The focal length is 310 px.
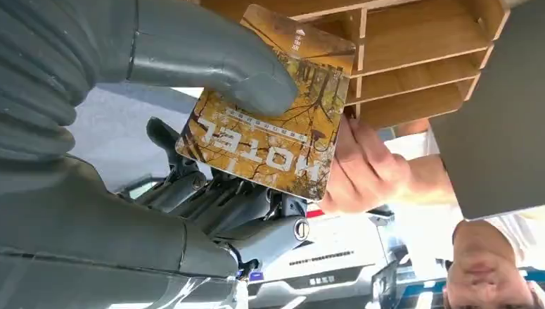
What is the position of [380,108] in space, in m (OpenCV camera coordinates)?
(0.090, -0.039, 0.251)

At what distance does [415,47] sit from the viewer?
0.202 meters

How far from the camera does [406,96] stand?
0.245 metres

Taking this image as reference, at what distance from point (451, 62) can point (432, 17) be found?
0.122ft

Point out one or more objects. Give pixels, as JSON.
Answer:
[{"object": "card", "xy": [268, 134]}]

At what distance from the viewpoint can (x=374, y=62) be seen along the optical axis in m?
0.203

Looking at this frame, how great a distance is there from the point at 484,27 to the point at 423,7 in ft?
0.137

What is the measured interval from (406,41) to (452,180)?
0.618ft

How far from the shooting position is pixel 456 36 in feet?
0.657

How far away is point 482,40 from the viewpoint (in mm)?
198

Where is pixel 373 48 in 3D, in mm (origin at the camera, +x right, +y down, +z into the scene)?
(69, -73, 207)

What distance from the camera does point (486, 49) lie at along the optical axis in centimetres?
20.2

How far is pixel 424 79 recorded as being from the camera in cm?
22.0

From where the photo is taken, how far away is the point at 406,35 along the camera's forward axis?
0.674ft
